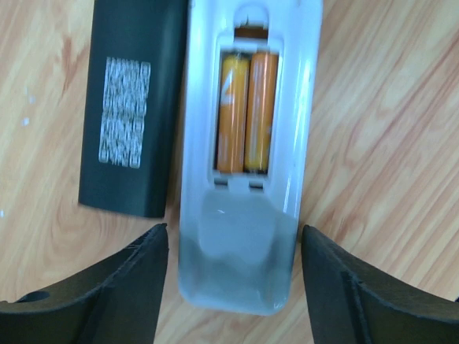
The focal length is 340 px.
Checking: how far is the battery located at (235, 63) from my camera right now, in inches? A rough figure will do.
5 inches

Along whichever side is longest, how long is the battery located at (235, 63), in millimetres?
44 millimetres

